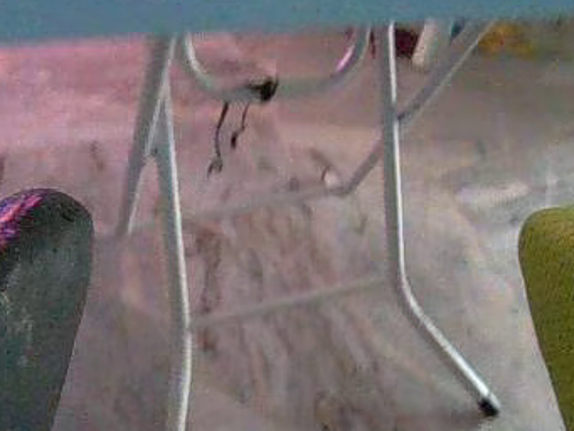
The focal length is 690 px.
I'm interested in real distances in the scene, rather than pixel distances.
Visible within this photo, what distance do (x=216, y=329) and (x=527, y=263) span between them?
981 mm

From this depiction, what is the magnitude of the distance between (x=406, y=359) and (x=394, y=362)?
21 millimetres

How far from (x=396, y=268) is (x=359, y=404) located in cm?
20.2

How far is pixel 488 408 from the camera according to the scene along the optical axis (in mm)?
990

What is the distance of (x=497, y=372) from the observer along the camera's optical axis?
41.91 inches

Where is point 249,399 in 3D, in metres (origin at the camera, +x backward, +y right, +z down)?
(-0.973, -0.053, 0.260)

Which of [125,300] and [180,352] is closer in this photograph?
[180,352]

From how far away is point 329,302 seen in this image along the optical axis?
113.4cm

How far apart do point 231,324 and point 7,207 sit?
3.285 ft

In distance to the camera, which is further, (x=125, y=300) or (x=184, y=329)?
(x=125, y=300)

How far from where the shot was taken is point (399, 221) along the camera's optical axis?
3.172ft

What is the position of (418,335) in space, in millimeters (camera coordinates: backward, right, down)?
(-1099, 209, 191)

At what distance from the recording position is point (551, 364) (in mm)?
98

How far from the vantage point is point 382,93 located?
3.041 feet

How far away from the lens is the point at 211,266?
1.163 meters

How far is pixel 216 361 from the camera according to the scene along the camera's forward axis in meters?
1.015

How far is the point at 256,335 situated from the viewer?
3.478 feet

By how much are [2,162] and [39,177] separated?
0.090m

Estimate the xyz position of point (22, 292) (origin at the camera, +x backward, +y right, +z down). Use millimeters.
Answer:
(-73, -29, 8)

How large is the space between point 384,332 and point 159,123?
0.516 meters
